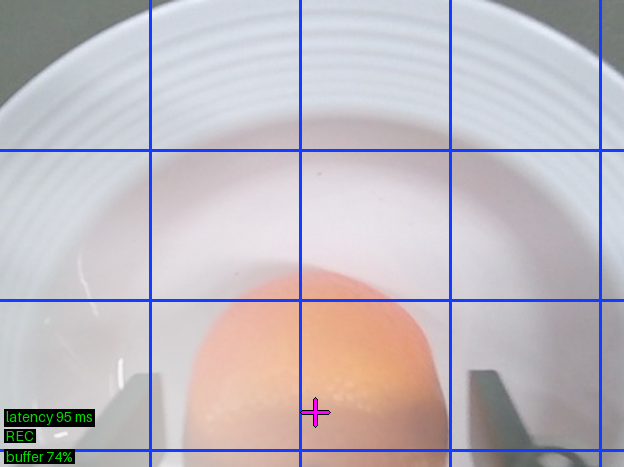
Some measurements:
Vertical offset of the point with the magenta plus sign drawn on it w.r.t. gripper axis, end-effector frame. Up by 18 mm
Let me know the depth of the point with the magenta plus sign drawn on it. ~128 mm
